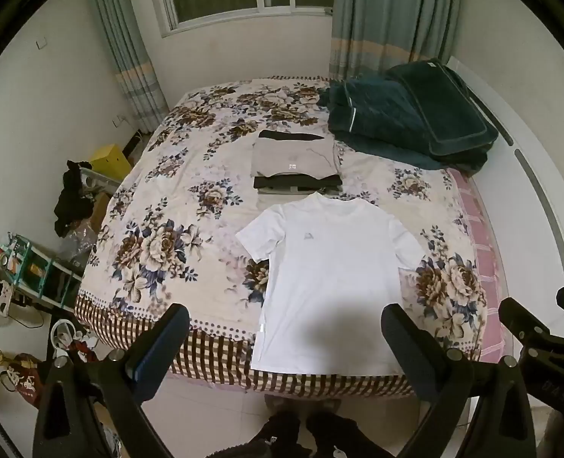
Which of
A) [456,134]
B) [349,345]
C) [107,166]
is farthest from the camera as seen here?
[107,166]

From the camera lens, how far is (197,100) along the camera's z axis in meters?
1.240

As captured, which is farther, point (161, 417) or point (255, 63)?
point (255, 63)

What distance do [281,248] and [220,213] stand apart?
25.9 cm

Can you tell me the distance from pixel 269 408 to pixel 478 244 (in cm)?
114.2

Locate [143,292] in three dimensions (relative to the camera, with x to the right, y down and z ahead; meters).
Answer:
(-0.473, 0.212, 0.674)

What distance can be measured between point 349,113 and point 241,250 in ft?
2.341

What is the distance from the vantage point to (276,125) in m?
1.034

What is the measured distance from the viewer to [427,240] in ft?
2.350

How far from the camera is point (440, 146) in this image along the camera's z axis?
30.58 inches

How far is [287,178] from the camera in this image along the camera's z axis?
744mm

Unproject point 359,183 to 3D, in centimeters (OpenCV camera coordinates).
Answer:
(29.5, -17.4, 84.9)

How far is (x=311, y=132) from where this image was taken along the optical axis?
0.994 m

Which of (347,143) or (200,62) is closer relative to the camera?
(347,143)

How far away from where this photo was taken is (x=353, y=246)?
2.350 ft

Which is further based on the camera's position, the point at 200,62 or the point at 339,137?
the point at 200,62

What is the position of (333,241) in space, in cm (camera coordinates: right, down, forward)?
(16.3, 3.8, 73.0)

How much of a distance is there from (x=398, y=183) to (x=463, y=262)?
0.410 metres

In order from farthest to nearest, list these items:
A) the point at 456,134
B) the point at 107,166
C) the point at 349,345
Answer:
the point at 107,166 > the point at 456,134 > the point at 349,345

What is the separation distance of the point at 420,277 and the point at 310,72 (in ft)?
4.944

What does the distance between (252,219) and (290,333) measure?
39.4 centimetres

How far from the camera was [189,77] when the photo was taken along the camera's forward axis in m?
1.510

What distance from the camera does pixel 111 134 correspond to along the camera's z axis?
1529mm
